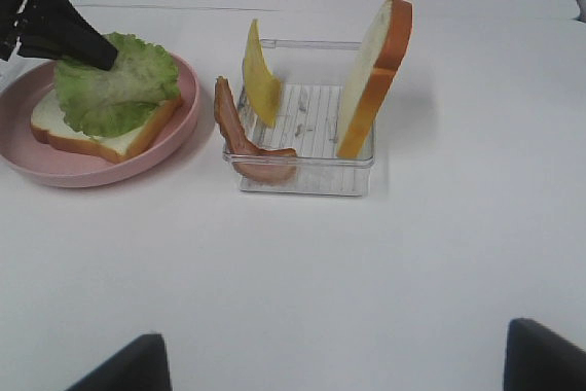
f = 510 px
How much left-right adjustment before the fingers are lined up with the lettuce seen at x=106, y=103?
left 20.1cm
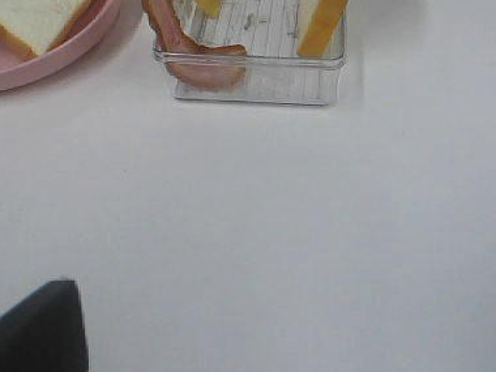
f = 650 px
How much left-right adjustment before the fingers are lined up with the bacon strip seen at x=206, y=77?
left 5.0cm
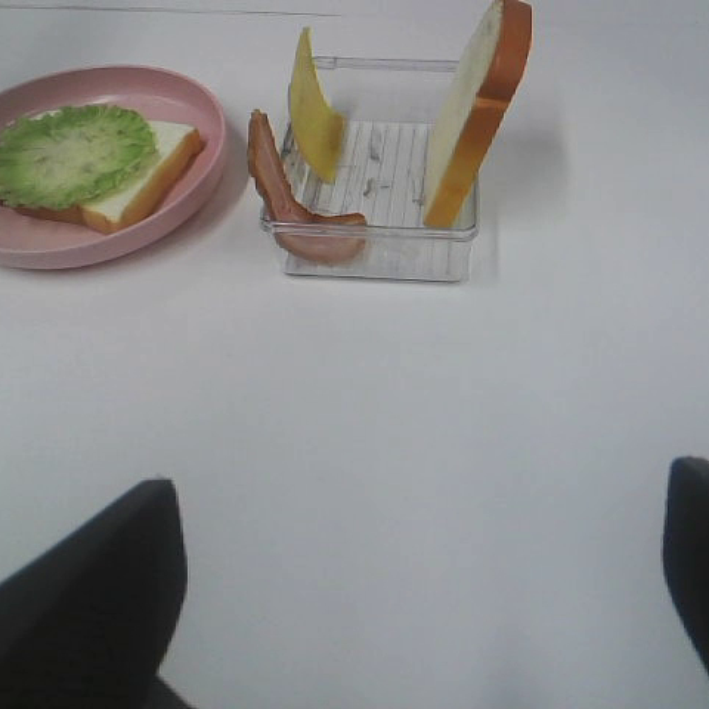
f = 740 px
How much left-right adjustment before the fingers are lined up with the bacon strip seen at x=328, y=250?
left 4.5cm
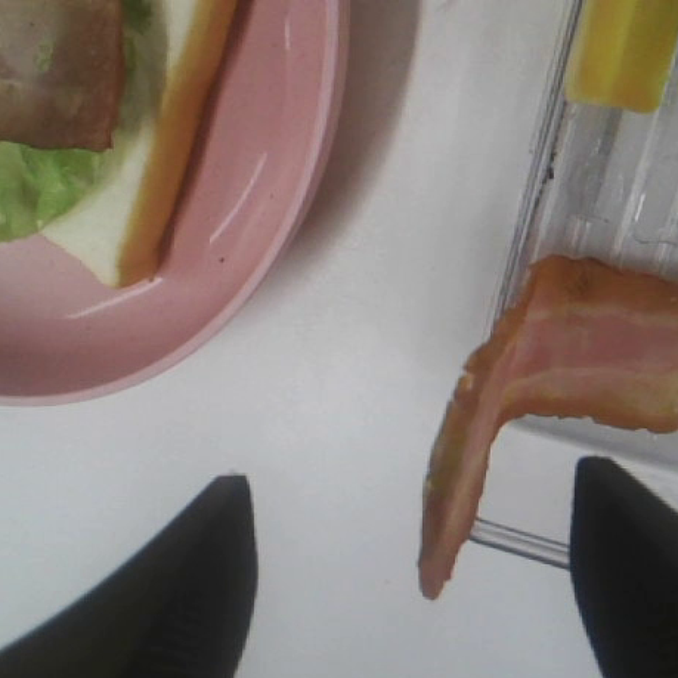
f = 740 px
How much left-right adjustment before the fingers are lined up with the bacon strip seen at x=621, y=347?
right 5.8cm
